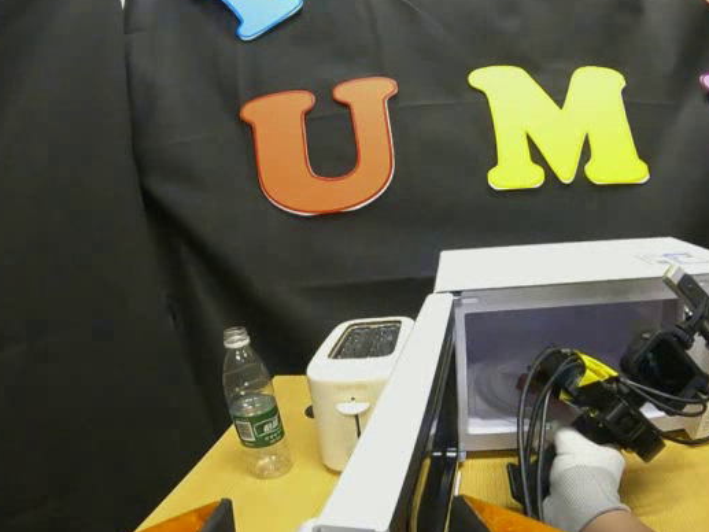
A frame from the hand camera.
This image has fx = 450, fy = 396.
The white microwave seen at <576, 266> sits 46.8 cm from the camera.
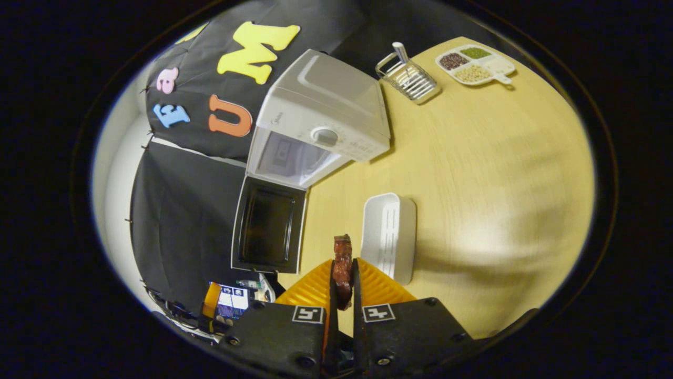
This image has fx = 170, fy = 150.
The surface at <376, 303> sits 7.1 cm from the camera.
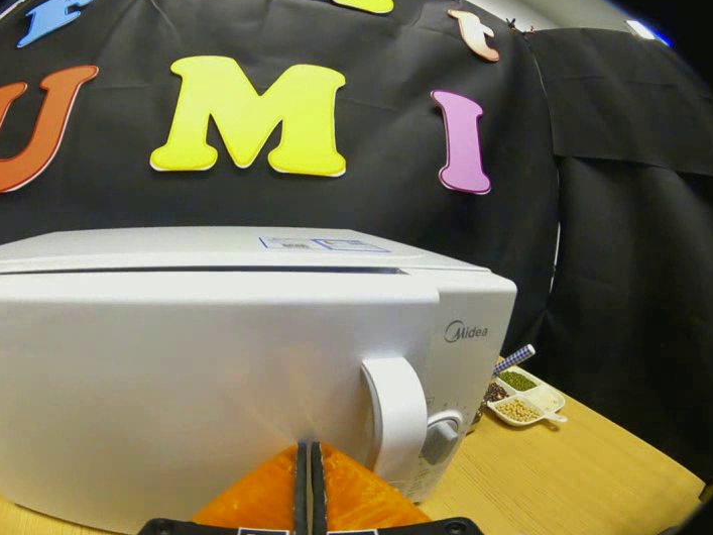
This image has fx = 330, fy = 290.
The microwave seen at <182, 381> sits 10.0 cm from the camera.
